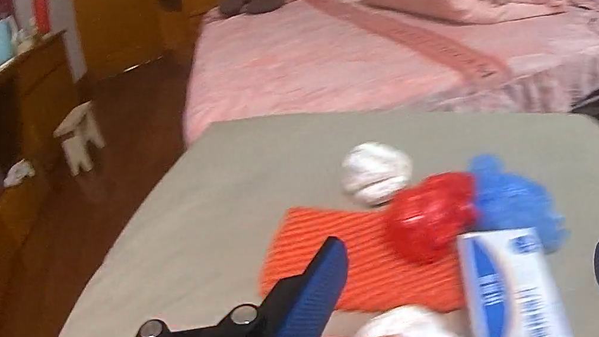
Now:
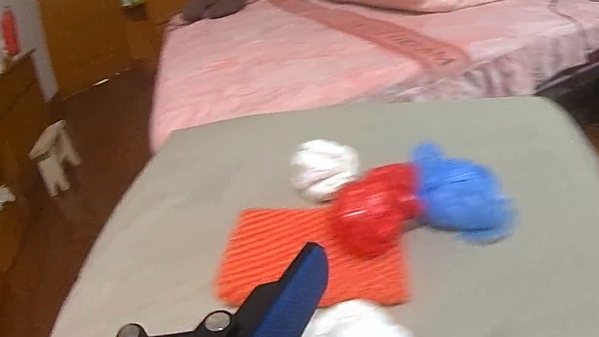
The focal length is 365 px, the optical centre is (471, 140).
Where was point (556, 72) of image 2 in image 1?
[592, 91]
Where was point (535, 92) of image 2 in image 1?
[571, 110]
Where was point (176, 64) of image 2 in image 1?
[212, 56]
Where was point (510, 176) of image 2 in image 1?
[559, 192]
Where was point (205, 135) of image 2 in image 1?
[246, 130]
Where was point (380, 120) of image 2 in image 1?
[428, 128]
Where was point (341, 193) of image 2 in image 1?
[395, 198]
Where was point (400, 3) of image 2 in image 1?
[441, 12]
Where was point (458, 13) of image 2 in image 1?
[499, 26]
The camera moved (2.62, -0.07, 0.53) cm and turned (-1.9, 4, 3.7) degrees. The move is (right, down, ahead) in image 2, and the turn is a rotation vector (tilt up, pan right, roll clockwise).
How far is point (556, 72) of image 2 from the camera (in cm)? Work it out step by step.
Match in image 1: (592, 91)
Lens distortion: too large to triangulate
Estimated depth: about 111.5 cm
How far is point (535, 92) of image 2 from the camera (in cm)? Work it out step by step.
Match in image 1: (571, 110)
Lens distortion: small
Without the rotation = (571, 110) rotated by (1.9, -4, -3.7) degrees = (542, 93)
Parallax in x = 542 - 535 = 7 px, too small to triangulate
Estimated depth: about 107.5 cm
